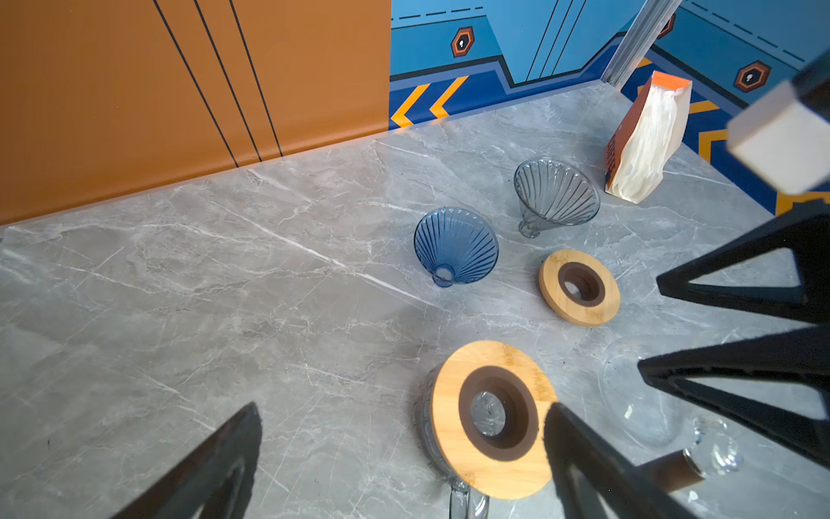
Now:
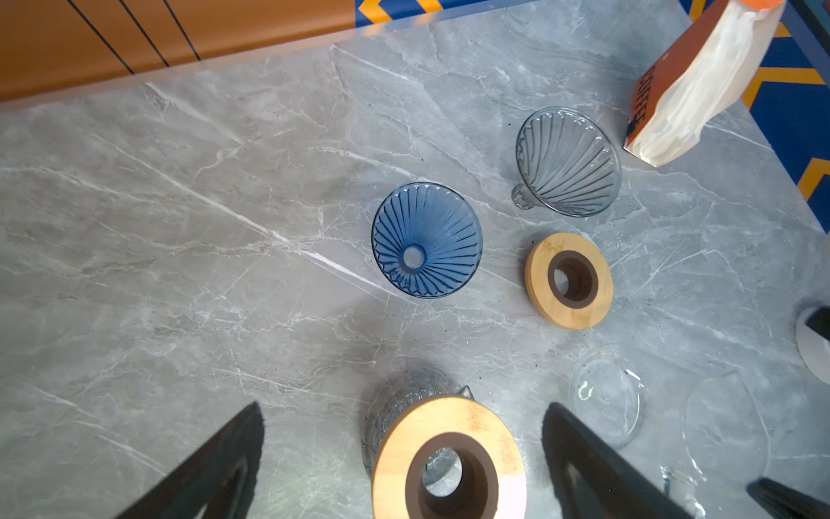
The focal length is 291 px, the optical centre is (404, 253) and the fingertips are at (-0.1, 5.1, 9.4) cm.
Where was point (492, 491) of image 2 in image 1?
[532, 415]
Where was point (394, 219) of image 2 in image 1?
[428, 237]
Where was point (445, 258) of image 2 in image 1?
[471, 266]
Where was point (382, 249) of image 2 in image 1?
[420, 262]
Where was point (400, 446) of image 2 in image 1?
[450, 375]
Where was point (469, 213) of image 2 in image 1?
[485, 226]
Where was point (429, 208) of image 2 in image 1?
[454, 227]
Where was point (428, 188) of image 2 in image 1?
[452, 212]
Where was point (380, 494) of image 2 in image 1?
[439, 410]
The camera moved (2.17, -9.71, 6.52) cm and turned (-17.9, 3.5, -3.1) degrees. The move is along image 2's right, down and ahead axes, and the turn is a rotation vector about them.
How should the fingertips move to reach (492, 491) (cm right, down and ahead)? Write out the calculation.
Same point in image 1: (532, 415)
Lens distortion: small
Without the rotation = (532, 415) rotated by (17.9, -3.5, 3.1) degrees = (493, 314)
Disparity in y = 314 - 491 = -177 px
Pixels from centre = 314 - 253 = 61 px
Depth = (focal length * move down - pixels from centre * move ahead) / disparity = (291 * (-9.71) - 61 * 6.52) / (-177) = (-2825.61 - 397.72) / (-177) = -3223.33 / (-177) = 18.2 cm
Right of the camera ~ 5.5 cm
Down from the camera ~ 13.9 cm
From the fingertips = (right, down, depth) - fingertips = (5.5, 13.9, 18.2) - (-0.1, 5.1, 9.4) = (5.6, 8.8, 8.8) cm
Is that point where the fingertips would close? no
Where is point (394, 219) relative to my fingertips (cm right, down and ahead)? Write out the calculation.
Same point in image 1: (428, 237)
Lens distortion: small
Without the rotation = (428, 237) rotated by (17.9, -3.5, 3.1) degrees = (415, 142)
Disparity in y = 142 - 219 = -77 px
Pixels from centre = 142 - 253 = -111 px
Depth = (focal length * move down - pixels from centre * move ahead) / disparity = (291 * (-9.71) - (-111) * 6.52) / (-77) = (-2825.61 - (-723.72)) / (-77) = -2101.89 / (-77) = 27.3 cm
Right of the camera = (x - centre x) * depth / focal length = (394 - 404) * 27.3 / 291 = -0.9 cm
Down from the camera = (y - centre y) * depth / focal length = (219 - 253) * 27.3 / 291 = -3.2 cm
From the fingertips = (right, down, depth) - fingertips = (-0.9, -3.2, 27.3) - (-0.1, 5.1, 9.4) = (-0.8, -8.3, 17.9) cm
Is that point where the fingertips would close? no
